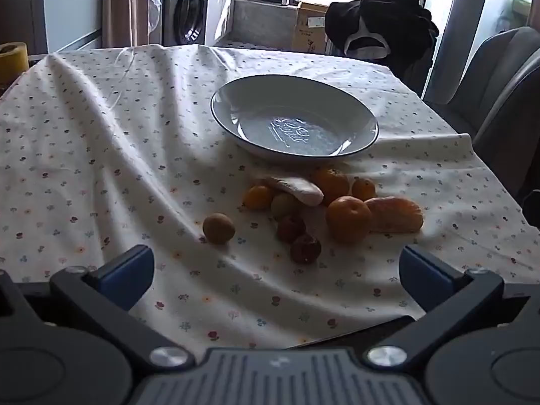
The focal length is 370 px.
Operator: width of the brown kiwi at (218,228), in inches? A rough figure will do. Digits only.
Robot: 1
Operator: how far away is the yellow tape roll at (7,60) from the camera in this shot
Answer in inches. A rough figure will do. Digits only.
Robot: 19
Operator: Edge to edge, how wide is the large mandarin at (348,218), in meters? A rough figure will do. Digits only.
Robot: 0.04
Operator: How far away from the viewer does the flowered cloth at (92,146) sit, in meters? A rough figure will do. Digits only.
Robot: 0.39
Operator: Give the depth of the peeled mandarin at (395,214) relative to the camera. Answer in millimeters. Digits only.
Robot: 356
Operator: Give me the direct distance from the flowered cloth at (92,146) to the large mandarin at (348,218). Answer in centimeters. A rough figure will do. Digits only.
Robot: 29
